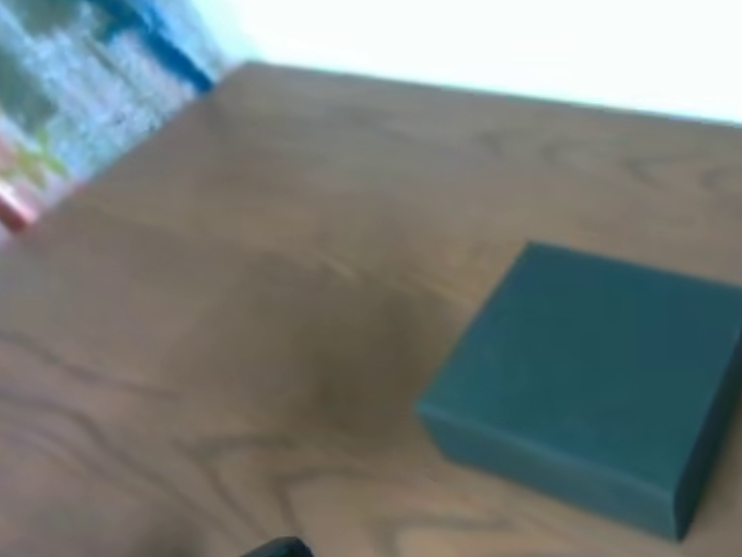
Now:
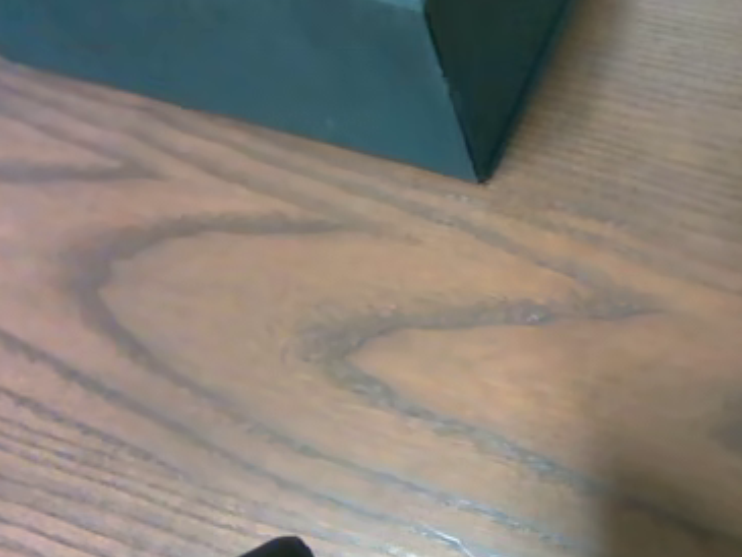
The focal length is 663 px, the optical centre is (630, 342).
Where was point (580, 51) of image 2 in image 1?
[729, 465]
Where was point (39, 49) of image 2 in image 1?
[467, 460]
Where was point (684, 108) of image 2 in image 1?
out of view
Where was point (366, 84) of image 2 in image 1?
[635, 507]
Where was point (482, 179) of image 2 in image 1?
[679, 541]
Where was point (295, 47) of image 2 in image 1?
[606, 492]
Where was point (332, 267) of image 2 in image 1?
out of view
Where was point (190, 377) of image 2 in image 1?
out of view
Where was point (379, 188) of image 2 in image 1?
[627, 542]
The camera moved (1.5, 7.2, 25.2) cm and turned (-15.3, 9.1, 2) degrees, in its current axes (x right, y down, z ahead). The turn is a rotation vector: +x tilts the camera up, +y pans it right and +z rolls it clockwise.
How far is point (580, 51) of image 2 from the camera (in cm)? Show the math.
Same point in image 1: (729, 465)
Lens distortion: small
Without the rotation = (729, 465) rotated by (15.3, -9.1, -2) degrees = (623, 284)
Parallax in y = 284 − 51 = 233 px
Pixels from centre = 284 − 342 = -58 px
Depth = (focal length × move down − pixels from centre × move ahead) / parallax = (663 × 7.2 − (-58) × 25.2) / 233 = (4773.6 − (-1461.6)) / 233 = 6235.2 / 233 = 26.8 cm
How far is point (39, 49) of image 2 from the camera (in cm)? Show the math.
Same point in image 1: (467, 460)
Lens distortion: small
Without the rotation = (467, 460) rotated by (15.3, -9.1, -2) degrees = (354, 290)
Parallax in x = 354 − 39 = 315 px
Pixels from centre = 354 − 630 = -276 px
Depth = (focal length × move right − pixels from centre × move ahead) / parallax = (663 × 1.5 − (-276) × 25.2) / 315 = (994.5 − (-6955.2)) / 315 = 7949.7 / 315 = 25.2 cm
